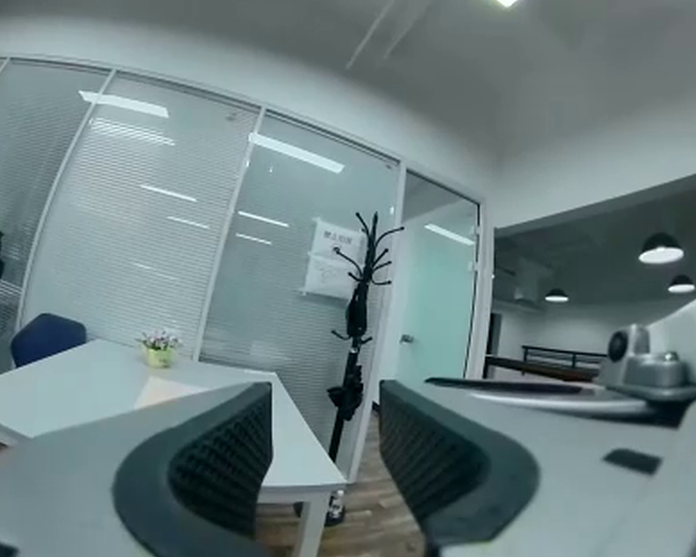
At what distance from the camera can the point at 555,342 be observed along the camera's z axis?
528.2 centimetres

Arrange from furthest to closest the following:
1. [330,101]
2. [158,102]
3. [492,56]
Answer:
[492,56] → [330,101] → [158,102]

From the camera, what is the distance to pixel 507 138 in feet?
7.56

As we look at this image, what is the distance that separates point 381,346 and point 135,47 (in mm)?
2719

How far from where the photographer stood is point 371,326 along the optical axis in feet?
5.74

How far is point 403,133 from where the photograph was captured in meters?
1.94

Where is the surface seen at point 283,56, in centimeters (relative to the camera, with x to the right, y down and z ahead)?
(-45.7, -165.0, 157.1)

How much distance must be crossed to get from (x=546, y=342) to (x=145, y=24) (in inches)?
320.59

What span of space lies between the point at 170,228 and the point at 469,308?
222.4cm

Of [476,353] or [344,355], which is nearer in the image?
[344,355]

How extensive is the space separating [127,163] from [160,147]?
0.706 ft

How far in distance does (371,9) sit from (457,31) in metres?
0.79

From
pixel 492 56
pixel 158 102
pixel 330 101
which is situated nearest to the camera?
pixel 158 102

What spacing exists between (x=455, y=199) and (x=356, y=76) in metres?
1.32

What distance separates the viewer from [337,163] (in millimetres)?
1702

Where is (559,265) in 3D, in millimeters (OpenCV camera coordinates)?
(4426, -156, 4951)

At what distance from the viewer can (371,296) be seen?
1764 mm

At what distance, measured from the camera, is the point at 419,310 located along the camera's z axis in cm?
195.8

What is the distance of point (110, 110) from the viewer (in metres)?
1.10

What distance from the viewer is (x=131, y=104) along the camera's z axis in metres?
1.16

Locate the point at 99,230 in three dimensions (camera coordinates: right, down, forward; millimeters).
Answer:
(-1361, -231, 1113)

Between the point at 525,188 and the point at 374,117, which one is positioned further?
the point at 525,188

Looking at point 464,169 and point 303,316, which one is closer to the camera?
point 303,316
